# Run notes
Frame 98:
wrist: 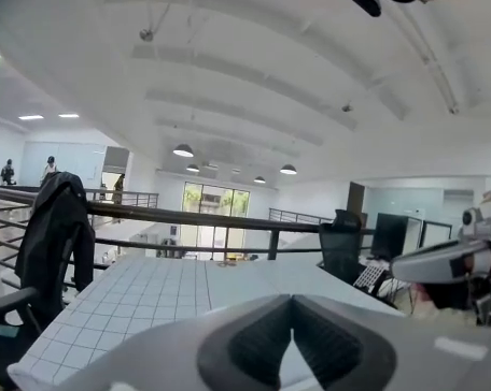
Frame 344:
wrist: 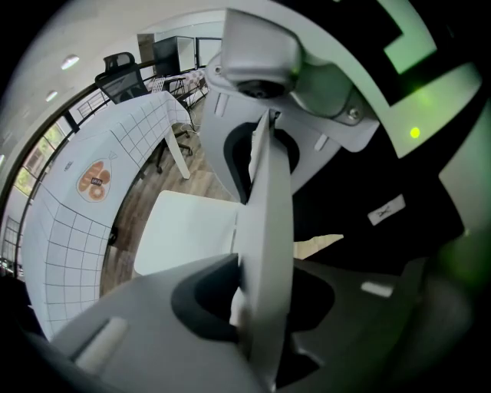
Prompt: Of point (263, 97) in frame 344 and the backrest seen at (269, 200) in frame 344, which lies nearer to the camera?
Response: point (263, 97) in frame 344

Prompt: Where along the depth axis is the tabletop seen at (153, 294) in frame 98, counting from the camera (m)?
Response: It's 0.52 meters away.

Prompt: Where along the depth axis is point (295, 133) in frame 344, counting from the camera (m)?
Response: Approximately 0.06 meters.

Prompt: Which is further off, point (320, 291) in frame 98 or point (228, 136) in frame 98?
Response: Point (228, 136) in frame 98, I'd say.

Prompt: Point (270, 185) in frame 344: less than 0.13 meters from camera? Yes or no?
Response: yes

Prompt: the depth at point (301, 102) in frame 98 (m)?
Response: The depth is 3.02 meters.

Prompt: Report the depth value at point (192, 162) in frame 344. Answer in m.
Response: Somewhere near 1.08 meters.

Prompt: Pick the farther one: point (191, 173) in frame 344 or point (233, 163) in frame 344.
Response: Point (191, 173) in frame 344 is the more distant one.

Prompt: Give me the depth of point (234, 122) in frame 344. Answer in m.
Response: About 0.06 meters from the camera.

